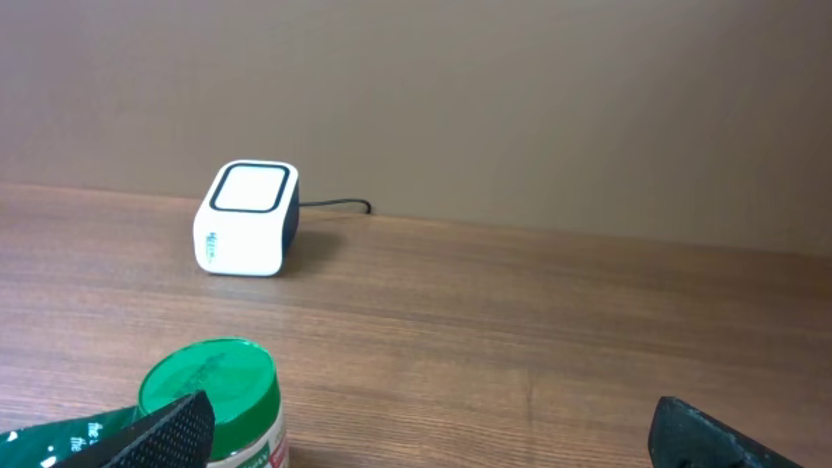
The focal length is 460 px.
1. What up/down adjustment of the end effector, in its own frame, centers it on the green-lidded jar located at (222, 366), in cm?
Down: 8 centimetres.
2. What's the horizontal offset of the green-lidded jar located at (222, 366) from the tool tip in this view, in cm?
Left: 11 centimetres.
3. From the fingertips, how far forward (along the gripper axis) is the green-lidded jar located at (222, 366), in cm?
12 centimetres.
